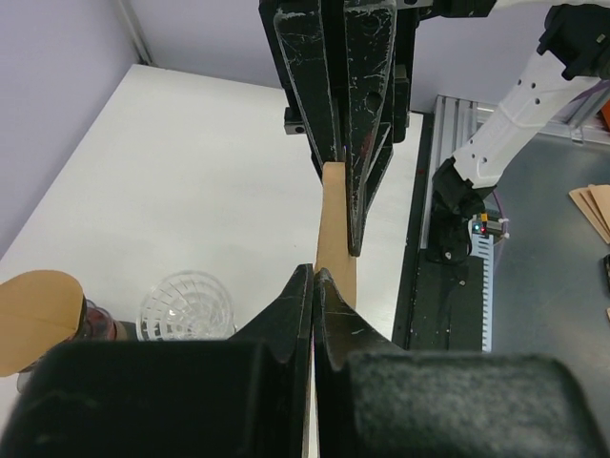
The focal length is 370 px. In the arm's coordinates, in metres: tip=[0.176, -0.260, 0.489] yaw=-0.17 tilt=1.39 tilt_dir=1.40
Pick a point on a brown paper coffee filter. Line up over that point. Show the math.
Brown paper coffee filter: pixel (41, 301)
Where the gripper would land: (322, 398)
Offset right in the image ≈ -0.298 m
Offset up in the image ≈ 0.072 m
Image right, in the arm's axes = (cos(yaw), sin(yaw)) = (cos(-0.17), sin(-0.17)) = (0.986, -0.169)
Image up, in the arm's axes = (-sin(yaw), cos(yaw)) = (0.169, 0.986)
Move = offset right × image right + offset up × image up = -0.298 × (0.986, -0.169) + 0.072 × (0.169, 0.986) = (-0.282, 0.121) m
Goal = tip + move = (0.176, -0.260) + (-0.282, 0.121) = (-0.106, -0.139) m
Distance to move = √((-0.282)² + 0.121²) = 0.307 m
Lined up to begin with (within 0.02 m)? 0.307 ≥ 0.02, so no
